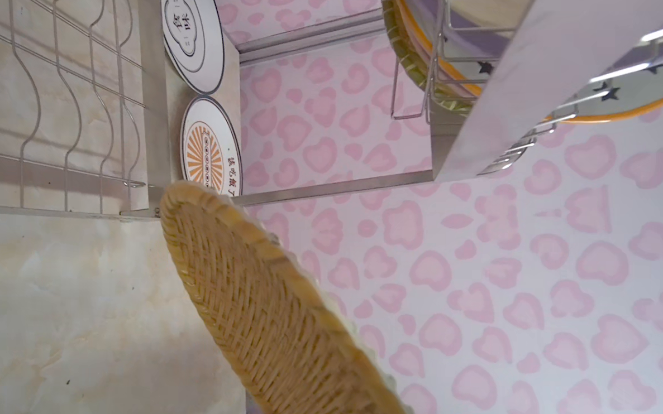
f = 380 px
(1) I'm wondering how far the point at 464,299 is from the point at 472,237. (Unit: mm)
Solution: Around 106 mm.
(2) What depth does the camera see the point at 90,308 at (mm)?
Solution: That's 343 mm.
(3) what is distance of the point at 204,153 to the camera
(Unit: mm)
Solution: Somewhere near 595 mm.
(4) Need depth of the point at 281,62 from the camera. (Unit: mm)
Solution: 839 mm, roughly.
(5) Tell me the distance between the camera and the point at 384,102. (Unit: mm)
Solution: Estimated at 789 mm.
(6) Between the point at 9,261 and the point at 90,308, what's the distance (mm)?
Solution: Approximately 94 mm.
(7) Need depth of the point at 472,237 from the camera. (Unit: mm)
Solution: Close to 725 mm.
